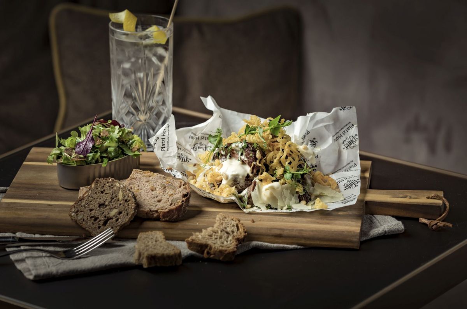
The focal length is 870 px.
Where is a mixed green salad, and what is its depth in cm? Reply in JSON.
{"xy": [96, 144], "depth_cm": 106.3}
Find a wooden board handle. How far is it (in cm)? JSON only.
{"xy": [401, 203], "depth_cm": 103.3}
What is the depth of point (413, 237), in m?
0.995
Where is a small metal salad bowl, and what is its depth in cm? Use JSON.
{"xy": [95, 172], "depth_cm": 105.9}
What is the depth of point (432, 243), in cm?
98.3
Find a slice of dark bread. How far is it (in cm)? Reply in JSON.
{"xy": [104, 206], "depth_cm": 99.7}
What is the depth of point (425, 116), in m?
1.479
